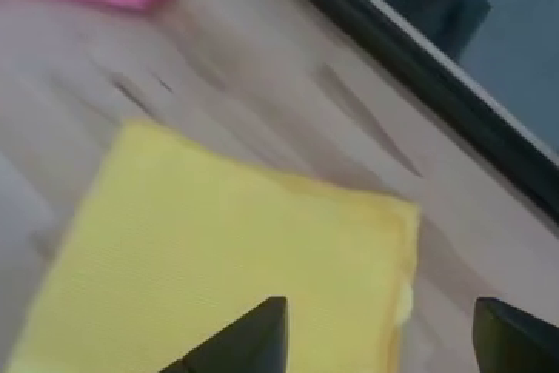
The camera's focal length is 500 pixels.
[request] Ignoring left-right and up-down, how far ahead of the fingers along the gripper's pointing direction is the black frame rail seen at column 498, row 122 in millimetres? Roughly is fine. Answer in JSON.
[reply] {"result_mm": 243}
[request] In the wrist image, what vertical offset does the black frame rail seen at column 498, row 122 have from the end effector's pointing axis in millimetres? Roughly is fine. Answer in JSON. Positive means down.
[reply] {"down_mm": -6}
[request] How far does the black frame rail seen at column 498, row 122 sit to either side of the jaws in millimetres? Roughly is fine. Answer in JSON. Positive means left.
[reply] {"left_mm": -97}
